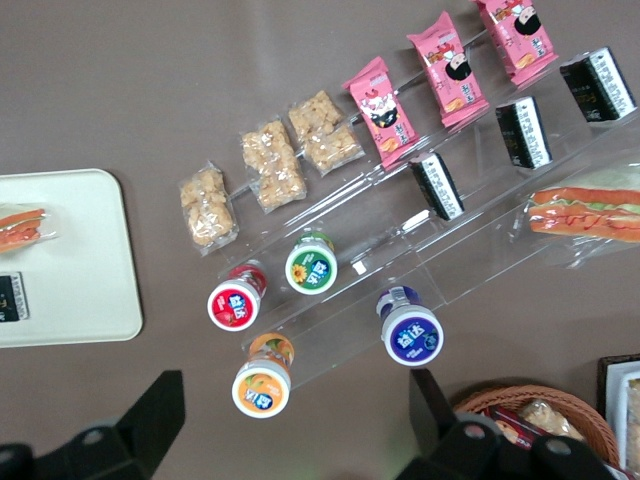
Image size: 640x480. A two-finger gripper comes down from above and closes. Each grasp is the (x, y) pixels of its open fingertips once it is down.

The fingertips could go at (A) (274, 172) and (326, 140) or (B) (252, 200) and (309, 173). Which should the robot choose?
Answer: B

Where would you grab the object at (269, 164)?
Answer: [[250, 198], [308, 169]]

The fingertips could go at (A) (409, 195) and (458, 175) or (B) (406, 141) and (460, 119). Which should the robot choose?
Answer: A

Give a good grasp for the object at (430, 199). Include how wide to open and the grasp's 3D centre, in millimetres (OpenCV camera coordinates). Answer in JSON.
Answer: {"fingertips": [[413, 196], [454, 174]], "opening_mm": 52, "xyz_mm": [127, -64, 445]}

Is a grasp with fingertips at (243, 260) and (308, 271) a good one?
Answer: No

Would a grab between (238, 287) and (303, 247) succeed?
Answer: No

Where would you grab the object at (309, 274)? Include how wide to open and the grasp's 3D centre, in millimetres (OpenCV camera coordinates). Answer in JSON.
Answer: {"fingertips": [[280, 256], [345, 269]], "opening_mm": 75, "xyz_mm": [-13, 25, 437]}

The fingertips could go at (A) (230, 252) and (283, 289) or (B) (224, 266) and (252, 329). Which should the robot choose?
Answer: B

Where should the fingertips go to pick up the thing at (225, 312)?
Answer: [[211, 280], [266, 316]]

